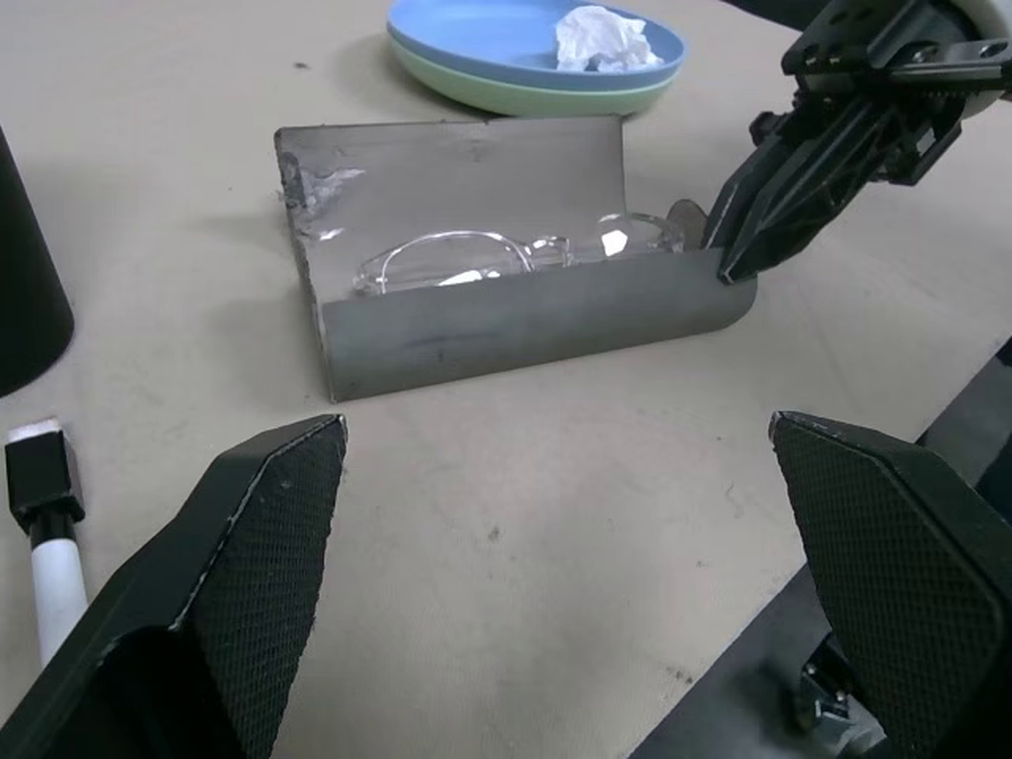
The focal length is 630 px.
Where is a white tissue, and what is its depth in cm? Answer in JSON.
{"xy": [603, 40], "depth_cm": 37.6}
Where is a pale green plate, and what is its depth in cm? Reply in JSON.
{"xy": [503, 98], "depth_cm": 33.9}
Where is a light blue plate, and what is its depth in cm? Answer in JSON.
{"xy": [500, 40], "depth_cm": 42.6}
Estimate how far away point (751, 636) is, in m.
0.153
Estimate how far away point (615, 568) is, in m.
0.161
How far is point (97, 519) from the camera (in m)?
0.153
